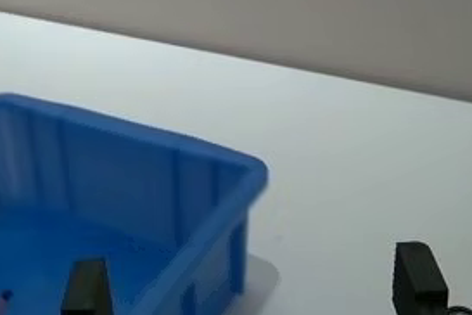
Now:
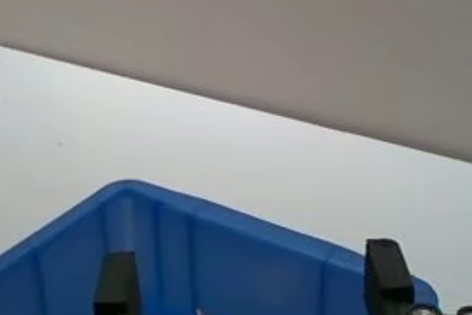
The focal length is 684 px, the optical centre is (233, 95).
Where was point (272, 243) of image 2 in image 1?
[132, 137]
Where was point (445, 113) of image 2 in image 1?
[304, 32]
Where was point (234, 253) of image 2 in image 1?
[100, 151]
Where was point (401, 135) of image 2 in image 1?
[268, 55]
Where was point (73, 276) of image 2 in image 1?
out of view
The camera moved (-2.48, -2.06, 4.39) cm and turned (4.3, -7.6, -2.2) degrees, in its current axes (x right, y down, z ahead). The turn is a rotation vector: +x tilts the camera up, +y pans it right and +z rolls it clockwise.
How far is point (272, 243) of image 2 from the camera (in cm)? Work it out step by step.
Match in image 1: (132, 137)
Lens distortion: small
Without the rotation = (132, 137) rotated by (-4.3, 7.6, 2.2) degrees = (221, 186)
Disparity in y = 186 - 243 = -57 px
Pixels from centre = 186 - 95 = 91 px
Depth = (focal length * move down - pixels from centre * move ahead) / disparity = (684 * (-2.06) - 91 * 4.39) / (-57) = (-1409.04 - 399.49) / (-57) = -1808.53 / (-57) = 31.7 cm
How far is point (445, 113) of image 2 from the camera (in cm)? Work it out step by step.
Match in image 1: (304, 32)
Lens distortion: small
Without the rotation = (304, 32) rotated by (-4.3, 7.6, 2.2) degrees = (399, 87)
Disparity in x = 399 - 445 = -46 px
Pixels from centre = 399 - 233 = 166 px
Depth = (focal length * move right - pixels from centre * move ahead) / disparity = (684 * (-2.48) - 166 * 4.39) / (-46) = (-1696.32 - 728.74) / (-46) = -2425.06 / (-46) = 52.7 cm
